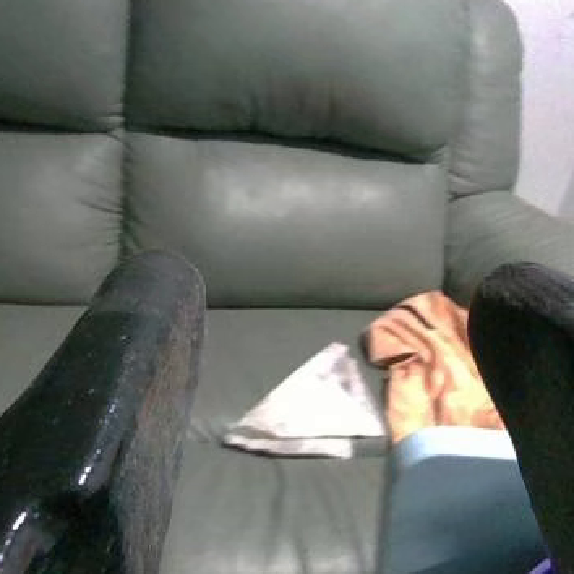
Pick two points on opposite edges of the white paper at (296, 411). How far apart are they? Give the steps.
Physical size ≈ 10.8 cm
Endpoints: (278, 384), (328, 457)
Size in pixels = √((328 - 278)² + (457 - 384)²) = 88 px
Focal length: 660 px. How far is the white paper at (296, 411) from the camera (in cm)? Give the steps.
Distance from the camera = focal length × physical size / size in pixels = 660 × 10.8 / 88 = 81.0 cm
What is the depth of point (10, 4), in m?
0.848
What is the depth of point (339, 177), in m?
1.024
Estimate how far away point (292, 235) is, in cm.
97.4
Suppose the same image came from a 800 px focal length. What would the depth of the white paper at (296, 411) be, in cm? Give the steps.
Distance from the camera = focal length × physical size / size in pixels = 800 × 10.8 / 88 = 98.2 cm
